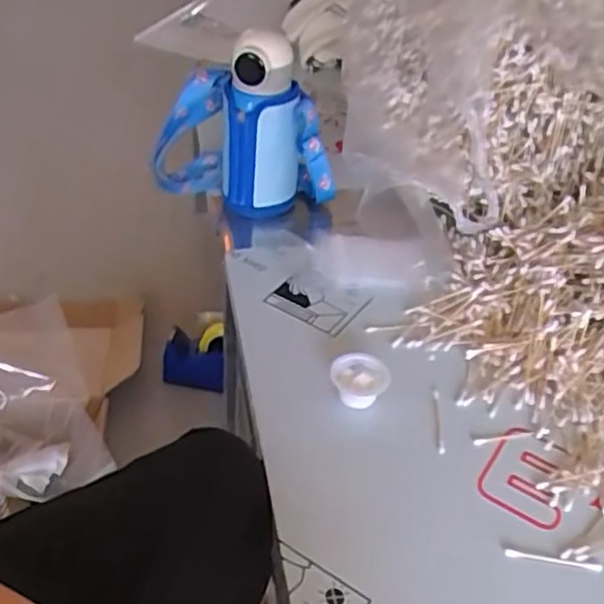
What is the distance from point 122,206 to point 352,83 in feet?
2.576

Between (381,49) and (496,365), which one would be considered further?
(381,49)

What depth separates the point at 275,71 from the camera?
76.2cm

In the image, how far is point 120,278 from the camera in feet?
4.852

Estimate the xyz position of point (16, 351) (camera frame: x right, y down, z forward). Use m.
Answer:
(-0.499, 0.086, 1.193)

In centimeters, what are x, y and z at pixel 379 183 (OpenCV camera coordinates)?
(8.6, -13.3, 79.2)

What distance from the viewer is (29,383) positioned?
3.570 ft

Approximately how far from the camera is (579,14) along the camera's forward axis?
776mm

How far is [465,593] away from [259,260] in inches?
16.86

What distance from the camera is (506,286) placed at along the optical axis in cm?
73.0

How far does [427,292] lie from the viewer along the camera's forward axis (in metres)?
0.760

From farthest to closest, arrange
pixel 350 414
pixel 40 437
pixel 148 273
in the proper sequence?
1. pixel 148 273
2. pixel 40 437
3. pixel 350 414

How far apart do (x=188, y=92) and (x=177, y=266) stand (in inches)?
25.37

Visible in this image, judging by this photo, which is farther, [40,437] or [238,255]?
[40,437]

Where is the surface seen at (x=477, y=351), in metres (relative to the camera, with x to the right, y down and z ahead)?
(0.175, 0.051, 0.702)

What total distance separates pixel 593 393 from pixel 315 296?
293 mm

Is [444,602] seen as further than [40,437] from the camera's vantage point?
No

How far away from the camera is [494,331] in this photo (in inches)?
28.76

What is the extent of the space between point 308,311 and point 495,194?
0.261 meters

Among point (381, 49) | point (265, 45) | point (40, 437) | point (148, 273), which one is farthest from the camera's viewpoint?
point (148, 273)

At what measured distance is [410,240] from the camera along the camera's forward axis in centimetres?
83.4

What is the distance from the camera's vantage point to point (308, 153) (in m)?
0.842

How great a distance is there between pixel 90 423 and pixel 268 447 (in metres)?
0.542
